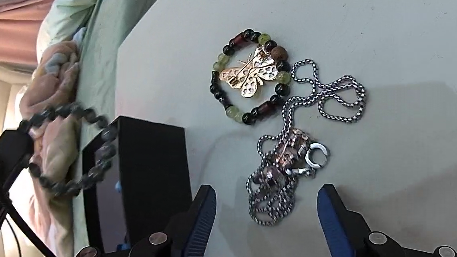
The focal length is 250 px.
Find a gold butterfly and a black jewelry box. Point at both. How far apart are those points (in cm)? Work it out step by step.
Gold butterfly: at (245, 77), depth ≈ 15.6 cm
Black jewelry box: at (145, 186), depth ≈ 14.9 cm
Gap across the image ≈ 9.9 cm
Depth gap = 15.6 - 14.9 = 0.7 cm
Straight-line distance = √(gap across the image² + depth gap²) = √(9.9² + 0.7²) = 9.9 cm
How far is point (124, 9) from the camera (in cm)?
39.8
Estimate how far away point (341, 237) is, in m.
0.08
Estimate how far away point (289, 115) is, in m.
0.14
